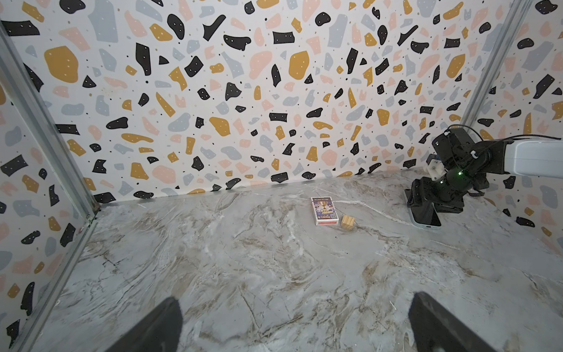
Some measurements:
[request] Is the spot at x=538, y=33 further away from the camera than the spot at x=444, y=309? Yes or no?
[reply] yes
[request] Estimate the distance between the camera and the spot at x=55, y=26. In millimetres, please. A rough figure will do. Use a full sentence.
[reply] The scene depth at the spot at x=55, y=26 is 473 mm.
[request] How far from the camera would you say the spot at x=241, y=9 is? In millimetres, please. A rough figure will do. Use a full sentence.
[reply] The depth of the spot at x=241, y=9 is 521 mm.
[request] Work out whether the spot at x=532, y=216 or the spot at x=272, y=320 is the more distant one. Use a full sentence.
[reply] Of the spot at x=532, y=216 and the spot at x=272, y=320, the one sitting further away is the spot at x=532, y=216.
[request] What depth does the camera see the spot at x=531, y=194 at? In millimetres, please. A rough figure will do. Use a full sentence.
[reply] The distance from the camera to the spot at x=531, y=194 comes out to 643 mm.
